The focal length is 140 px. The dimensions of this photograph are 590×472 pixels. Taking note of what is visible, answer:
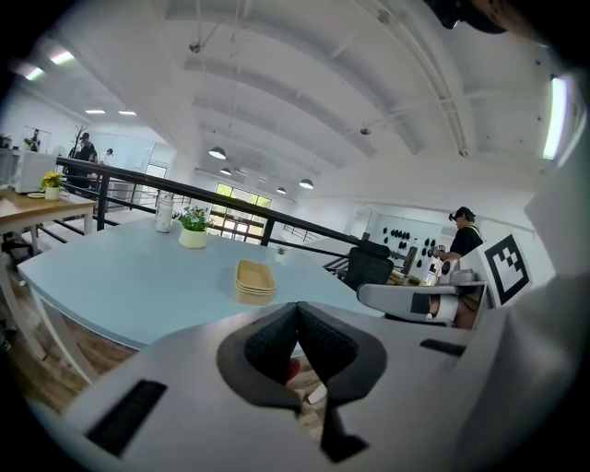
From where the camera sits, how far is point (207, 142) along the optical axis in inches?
179.69

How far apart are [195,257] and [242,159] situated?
627.2 cm

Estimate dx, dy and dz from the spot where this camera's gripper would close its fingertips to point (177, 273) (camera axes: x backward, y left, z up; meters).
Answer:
(-0.234, 0.374, -0.072)

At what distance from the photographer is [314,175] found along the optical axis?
6.008 m

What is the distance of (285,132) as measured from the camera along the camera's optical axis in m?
3.947

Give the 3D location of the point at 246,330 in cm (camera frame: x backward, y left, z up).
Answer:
(-6.3, 2.6, -5.2)

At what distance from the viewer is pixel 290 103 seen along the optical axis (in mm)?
2786

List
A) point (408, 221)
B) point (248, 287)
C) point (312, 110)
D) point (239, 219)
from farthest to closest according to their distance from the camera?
point (239, 219) → point (408, 221) → point (312, 110) → point (248, 287)

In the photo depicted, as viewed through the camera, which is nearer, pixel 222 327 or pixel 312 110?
pixel 222 327

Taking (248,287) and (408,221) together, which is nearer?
(248,287)

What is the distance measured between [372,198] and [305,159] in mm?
2942

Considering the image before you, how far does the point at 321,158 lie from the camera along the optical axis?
15.961ft

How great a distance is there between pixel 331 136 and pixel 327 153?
0.799m

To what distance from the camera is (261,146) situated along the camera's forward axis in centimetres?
472.6

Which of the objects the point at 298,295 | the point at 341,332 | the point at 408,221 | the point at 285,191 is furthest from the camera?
the point at 285,191

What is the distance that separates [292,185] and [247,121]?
11.663ft

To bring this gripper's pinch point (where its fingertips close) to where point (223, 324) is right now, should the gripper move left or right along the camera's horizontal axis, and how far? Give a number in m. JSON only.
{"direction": "left", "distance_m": 0.049}

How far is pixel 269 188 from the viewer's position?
22.354ft

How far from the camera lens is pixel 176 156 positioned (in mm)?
3732

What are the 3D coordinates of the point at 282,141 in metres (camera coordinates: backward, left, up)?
(-4.375, 0.482, 3.217)

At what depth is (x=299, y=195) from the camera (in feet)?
22.442

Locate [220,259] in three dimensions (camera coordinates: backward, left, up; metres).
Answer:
(-0.556, 0.327, -0.116)

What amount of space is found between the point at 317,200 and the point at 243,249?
19.454ft

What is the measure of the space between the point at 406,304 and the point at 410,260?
356.3 centimetres

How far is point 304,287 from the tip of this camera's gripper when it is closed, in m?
0.495

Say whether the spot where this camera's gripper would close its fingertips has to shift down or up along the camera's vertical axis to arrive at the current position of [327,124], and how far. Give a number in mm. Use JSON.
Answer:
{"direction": "up", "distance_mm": 3089}

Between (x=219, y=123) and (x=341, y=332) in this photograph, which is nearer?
(x=341, y=332)
